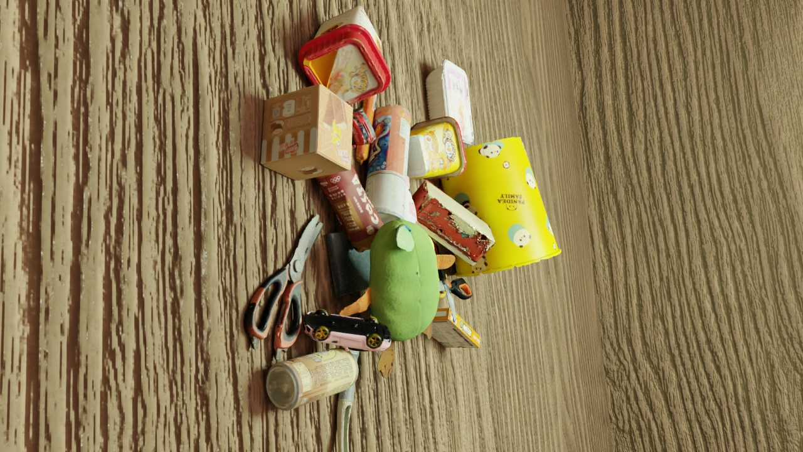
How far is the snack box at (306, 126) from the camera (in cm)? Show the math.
Edge pixels: (306, 87), (306, 179)
True span across the view ≈ 12.2 cm
Span in pixels = 179 − 87 = 92 px
Focal length ≈ 580 px
Depth = focal length × true span / span in pixels = 580 × 12.2 / 92 = 76.9 cm
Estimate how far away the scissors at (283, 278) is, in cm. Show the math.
Edge pixels: (309, 220), (278, 360)
True span across the view ≈ 19.3 cm
Span in pixels = √((309 − 278)² + (360 − 220)²) = 143 px
Depth = focal length × true span / span in pixels = 580 × 19.3 / 143 = 78.3 cm
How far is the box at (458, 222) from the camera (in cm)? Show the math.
Edge pixels: (413, 196), (488, 251)
True span across the view ≈ 17.4 cm
Span in pixels = √((488 − 413)² + (251 − 196)²) = 93 px
Depth = focal length × true span / span in pixels = 580 × 17.4 / 93 = 108.5 cm
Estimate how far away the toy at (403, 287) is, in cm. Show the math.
Edge pixels: (433, 244), (377, 368)
True span across the view ≈ 20.5 cm
Span in pixels = √((433 − 377)² + (368 − 244)²) = 136 px
Depth = focal length × true span / span in pixels = 580 × 20.5 / 136 = 87.4 cm
